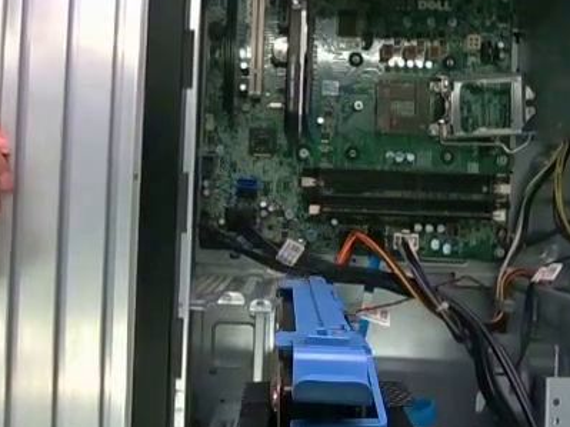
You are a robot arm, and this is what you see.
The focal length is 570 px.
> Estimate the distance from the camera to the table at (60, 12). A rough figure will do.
47 cm
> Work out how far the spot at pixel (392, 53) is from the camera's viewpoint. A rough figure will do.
44 cm
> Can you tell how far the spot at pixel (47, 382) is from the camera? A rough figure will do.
47 cm
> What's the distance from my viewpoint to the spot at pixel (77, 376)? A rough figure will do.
47 cm
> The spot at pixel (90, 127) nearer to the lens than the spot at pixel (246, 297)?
no
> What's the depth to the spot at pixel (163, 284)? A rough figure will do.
29 cm
